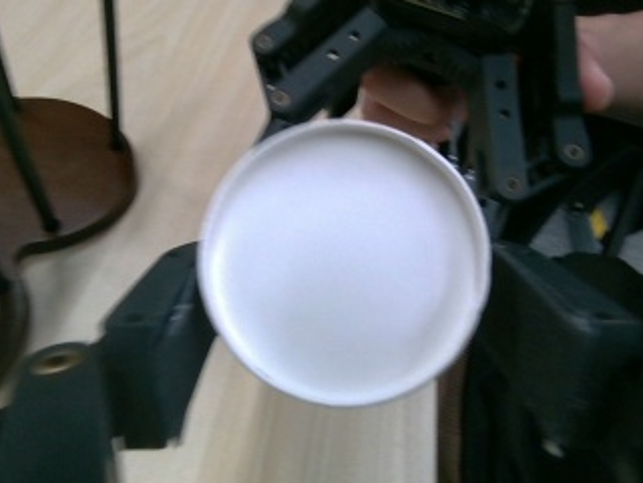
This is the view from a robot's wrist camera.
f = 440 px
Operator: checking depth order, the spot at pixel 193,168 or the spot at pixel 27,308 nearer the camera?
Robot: spot at pixel 27,308
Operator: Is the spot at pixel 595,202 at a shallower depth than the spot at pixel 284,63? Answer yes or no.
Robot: no
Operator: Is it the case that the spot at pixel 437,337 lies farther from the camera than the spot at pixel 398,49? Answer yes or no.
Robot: no
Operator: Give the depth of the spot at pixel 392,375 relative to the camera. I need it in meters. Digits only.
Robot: 0.086
